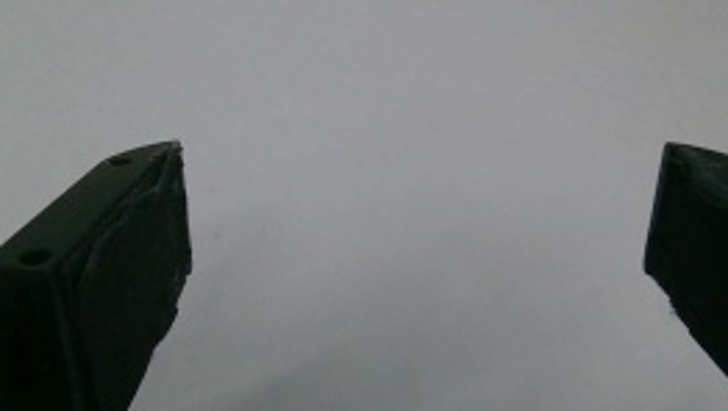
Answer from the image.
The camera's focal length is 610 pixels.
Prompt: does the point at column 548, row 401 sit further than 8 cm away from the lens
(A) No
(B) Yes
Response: B

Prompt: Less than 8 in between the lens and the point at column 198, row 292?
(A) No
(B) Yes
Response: B

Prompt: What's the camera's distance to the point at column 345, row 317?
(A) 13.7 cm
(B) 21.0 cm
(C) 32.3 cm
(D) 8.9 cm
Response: A

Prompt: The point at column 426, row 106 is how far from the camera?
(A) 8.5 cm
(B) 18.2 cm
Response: B

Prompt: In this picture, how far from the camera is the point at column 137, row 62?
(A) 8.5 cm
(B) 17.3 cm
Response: B

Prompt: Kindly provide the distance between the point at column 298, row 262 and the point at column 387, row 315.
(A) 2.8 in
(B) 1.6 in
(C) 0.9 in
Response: C

